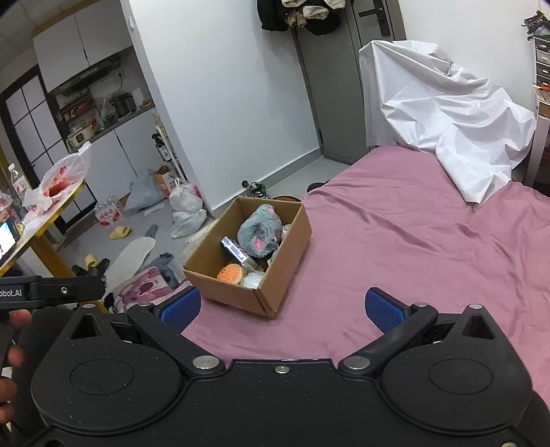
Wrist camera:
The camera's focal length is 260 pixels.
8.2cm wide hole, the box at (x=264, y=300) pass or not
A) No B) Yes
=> A) No
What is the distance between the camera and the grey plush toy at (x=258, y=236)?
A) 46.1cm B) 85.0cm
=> A) 46.1cm
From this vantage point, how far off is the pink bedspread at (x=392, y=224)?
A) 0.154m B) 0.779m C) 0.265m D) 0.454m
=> D) 0.454m
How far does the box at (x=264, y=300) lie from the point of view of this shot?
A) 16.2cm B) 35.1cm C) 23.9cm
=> B) 35.1cm
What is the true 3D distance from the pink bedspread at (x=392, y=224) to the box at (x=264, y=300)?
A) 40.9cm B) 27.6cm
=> B) 27.6cm
